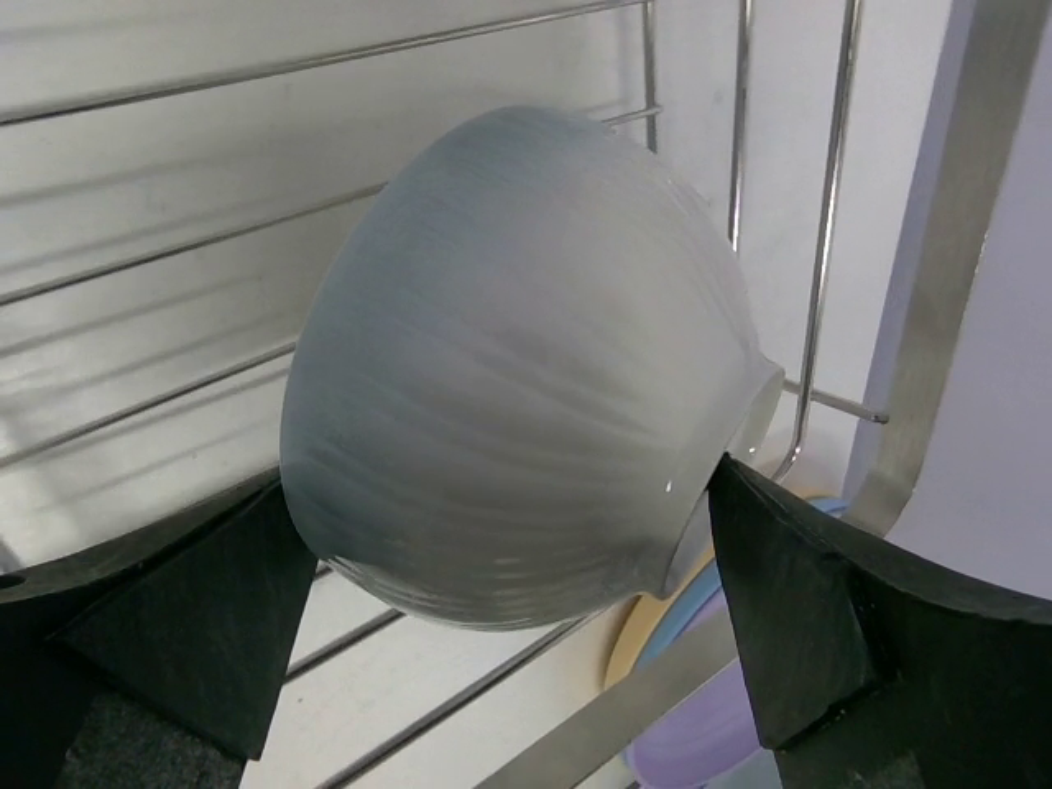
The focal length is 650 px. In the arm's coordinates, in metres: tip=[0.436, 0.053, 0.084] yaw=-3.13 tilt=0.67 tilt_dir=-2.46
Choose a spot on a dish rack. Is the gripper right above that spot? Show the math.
Dish rack: pixel (188, 86)
Spot straight below the gripper: (516, 471)
Offset right in the picture ≈ -0.044 m
Offset up in the picture ≈ 0.081 m
Picture right, in the arm's axes = (cos(yaw), sin(yaw)) = (cos(-3.13), sin(-3.13)) = (-1.000, -0.012)
Picture up, in the arm's axes = (-sin(yaw), cos(yaw)) = (0.012, -1.000)
Move = offset right × picture right + offset up × picture up = -0.044 × (-1.000, -0.012) + 0.081 × (0.012, -1.000) = (0.045, -0.080) m
Target = tip + move = (0.436, 0.053) + (0.045, -0.080) = (0.481, -0.027) m
Length of the move = √(0.045² + (-0.080)²) = 0.092 m
Lined up (within 0.02 m)? 0.092 ≥ 0.02, so no
